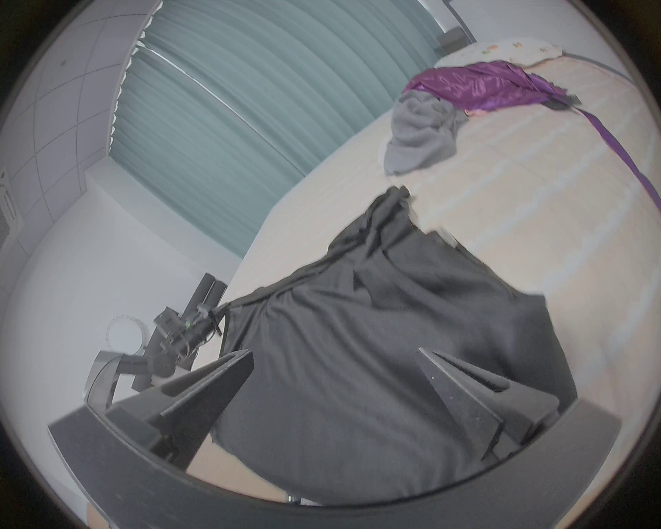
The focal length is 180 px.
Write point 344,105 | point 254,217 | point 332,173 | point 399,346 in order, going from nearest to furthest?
1. point 399,346
2. point 332,173
3. point 344,105
4. point 254,217

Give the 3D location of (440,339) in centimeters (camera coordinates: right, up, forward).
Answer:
(9.7, -6.4, 13.5)

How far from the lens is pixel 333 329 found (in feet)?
0.74

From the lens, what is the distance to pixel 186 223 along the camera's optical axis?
6.646 ft

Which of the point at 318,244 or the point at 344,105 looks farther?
the point at 344,105

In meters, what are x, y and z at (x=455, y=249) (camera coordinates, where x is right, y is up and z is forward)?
(0.116, 0.015, 0.144)

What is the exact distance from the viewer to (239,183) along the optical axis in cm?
165.5

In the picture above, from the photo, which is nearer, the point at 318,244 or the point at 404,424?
the point at 404,424

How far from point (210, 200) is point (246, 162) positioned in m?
0.74

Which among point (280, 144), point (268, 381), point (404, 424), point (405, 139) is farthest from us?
point (280, 144)

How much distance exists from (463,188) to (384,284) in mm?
186

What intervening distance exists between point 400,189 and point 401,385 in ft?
0.89

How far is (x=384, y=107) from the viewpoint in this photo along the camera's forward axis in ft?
3.52

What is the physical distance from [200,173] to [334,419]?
2.31 m

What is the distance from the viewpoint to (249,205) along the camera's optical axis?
1.86 metres

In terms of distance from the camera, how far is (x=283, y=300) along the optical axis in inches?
14.21

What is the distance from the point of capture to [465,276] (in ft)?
0.42

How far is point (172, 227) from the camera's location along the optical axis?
186.4 centimetres

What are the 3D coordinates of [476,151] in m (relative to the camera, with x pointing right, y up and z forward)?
(0.245, 0.189, 0.212)

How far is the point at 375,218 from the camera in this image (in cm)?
27.9

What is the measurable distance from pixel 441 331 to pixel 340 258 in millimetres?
204

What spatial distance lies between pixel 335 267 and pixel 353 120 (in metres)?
1.47

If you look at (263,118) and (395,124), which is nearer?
(395,124)
